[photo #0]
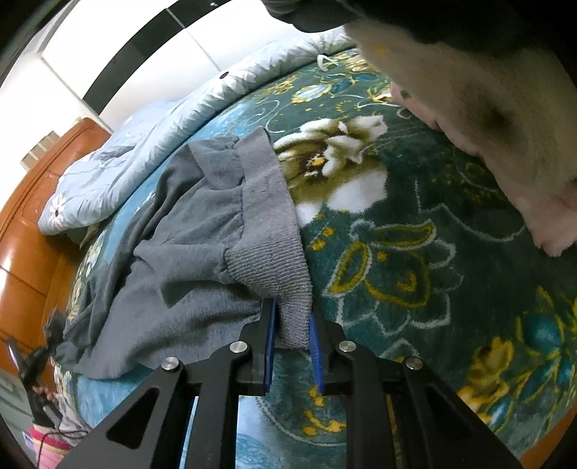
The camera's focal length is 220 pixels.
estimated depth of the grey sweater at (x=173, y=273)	6.3 inches
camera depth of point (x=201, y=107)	17.8 inches
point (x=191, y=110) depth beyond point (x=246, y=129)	5.7 inches
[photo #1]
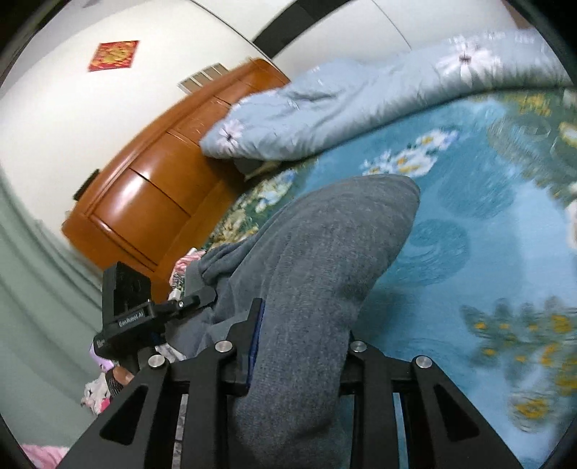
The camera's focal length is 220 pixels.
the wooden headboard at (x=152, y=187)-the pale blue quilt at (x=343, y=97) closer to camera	the pale blue quilt
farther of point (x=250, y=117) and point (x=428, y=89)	point (x=250, y=117)
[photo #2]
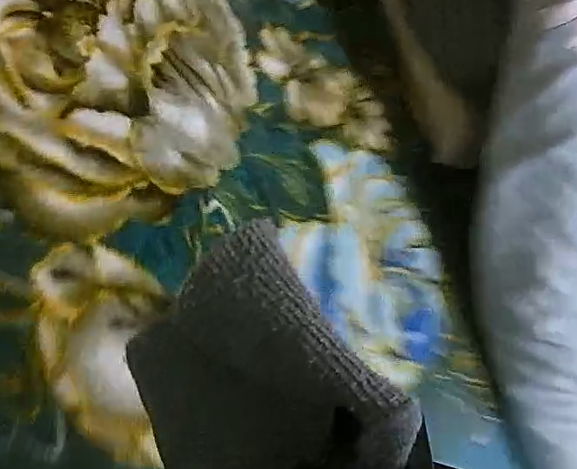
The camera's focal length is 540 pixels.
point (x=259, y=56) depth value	14.9 inches
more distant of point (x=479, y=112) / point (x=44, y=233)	point (x=479, y=112)
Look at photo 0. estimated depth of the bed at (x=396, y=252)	4.4 inches
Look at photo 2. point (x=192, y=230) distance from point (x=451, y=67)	12.5 inches
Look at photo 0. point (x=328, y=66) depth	12.8 inches
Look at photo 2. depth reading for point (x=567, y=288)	16.9 inches
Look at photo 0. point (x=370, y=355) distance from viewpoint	2.8 inches
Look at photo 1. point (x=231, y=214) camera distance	35.4 inches
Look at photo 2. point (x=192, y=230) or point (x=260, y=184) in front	point (x=192, y=230)
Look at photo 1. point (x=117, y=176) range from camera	27.4 inches
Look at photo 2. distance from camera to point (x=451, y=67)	18.8 inches
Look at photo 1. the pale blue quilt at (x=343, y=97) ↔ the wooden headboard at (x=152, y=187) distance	32.5 inches
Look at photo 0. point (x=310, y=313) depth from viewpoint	4.3 inches
